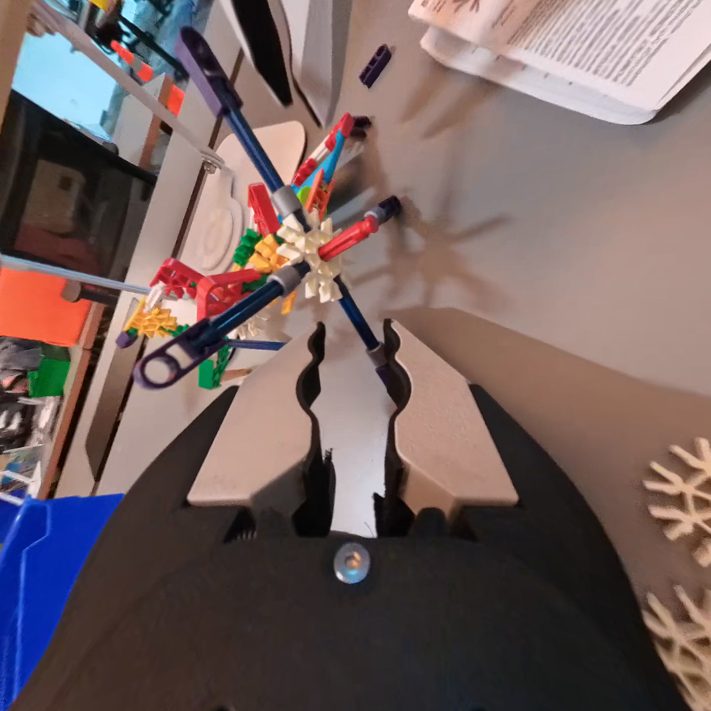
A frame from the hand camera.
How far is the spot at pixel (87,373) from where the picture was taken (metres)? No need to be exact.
1.53 m
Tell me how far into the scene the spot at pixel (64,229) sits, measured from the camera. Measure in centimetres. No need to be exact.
95 cm
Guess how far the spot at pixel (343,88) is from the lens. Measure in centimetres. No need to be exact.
22 cm
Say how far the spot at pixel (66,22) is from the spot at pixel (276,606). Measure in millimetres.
301 mm
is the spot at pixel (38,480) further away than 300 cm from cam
no
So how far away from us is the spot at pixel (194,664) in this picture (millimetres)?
39 mm
